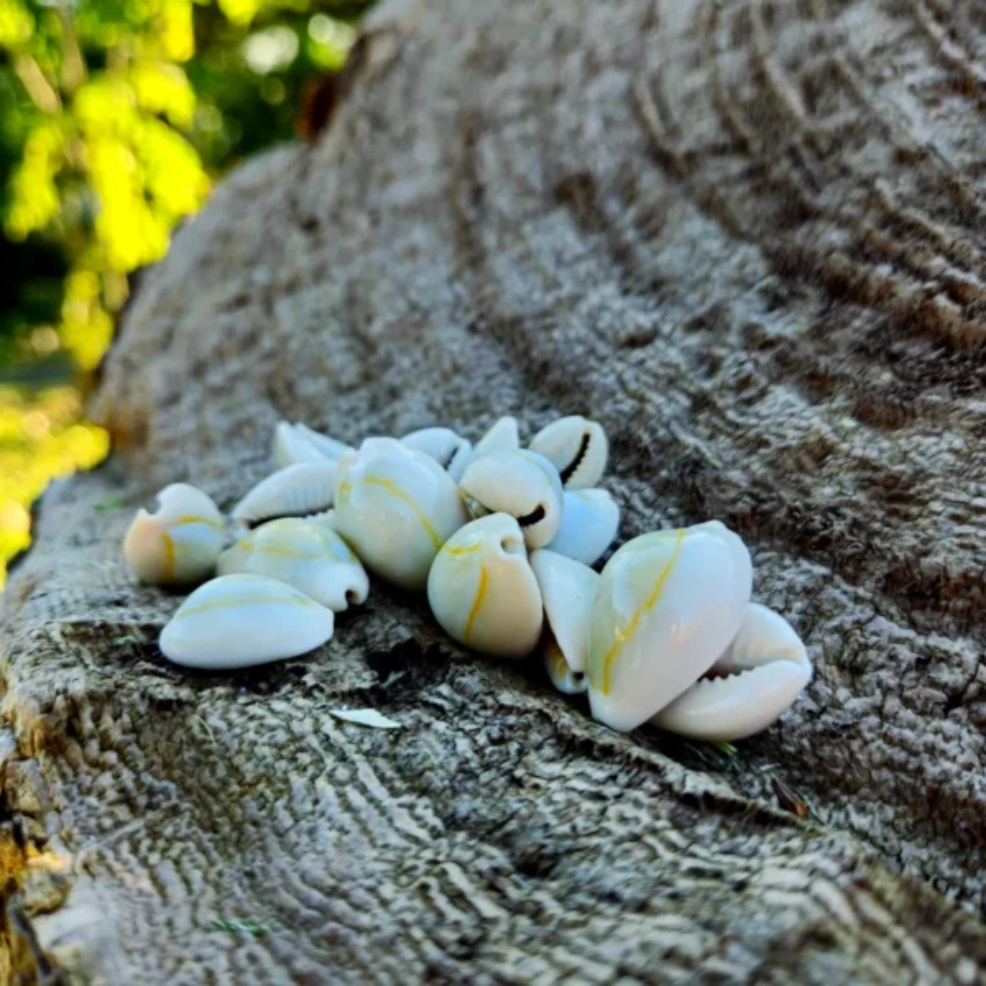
Question: how far away is the seashell at (663, 618) from the camera in this shot
Answer: approx. 5.6 in

Question: How much jaw opening does the seashell at (663, 618) require?
Answer: approx. 0.5 in

Question: Which one is physically bigger: the pile of seashells at (479, 571), or the seashell at (663, 618)?
Answer: the pile of seashells

Question: So how far is the seashell at (663, 618) from the pile of seashells at (479, 571)?
Answer: approx. 0.8 in

